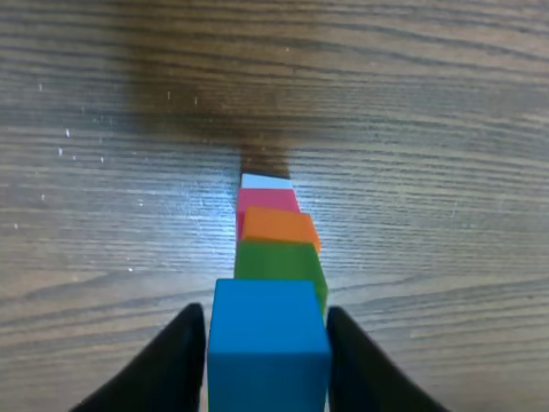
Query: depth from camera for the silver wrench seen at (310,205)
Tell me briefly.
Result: No silver wrench in view, so I can't say.
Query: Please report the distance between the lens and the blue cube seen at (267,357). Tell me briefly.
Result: 0.07 meters, roughly.
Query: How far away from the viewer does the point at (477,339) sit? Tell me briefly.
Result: I'd say 0.25 meters.
